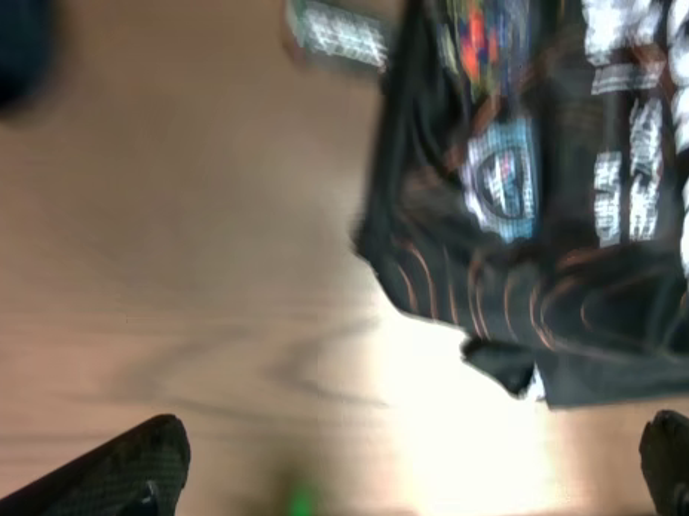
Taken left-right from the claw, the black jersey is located 10.1 cm right.
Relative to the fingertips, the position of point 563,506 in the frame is lower.
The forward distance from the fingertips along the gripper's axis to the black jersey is 16.4 cm.
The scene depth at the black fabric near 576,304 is 26.4 cm.
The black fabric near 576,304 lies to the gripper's right.
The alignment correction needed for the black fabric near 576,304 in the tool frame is 8.8 cm right and 6.2 cm down.
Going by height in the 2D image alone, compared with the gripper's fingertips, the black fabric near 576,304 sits higher.
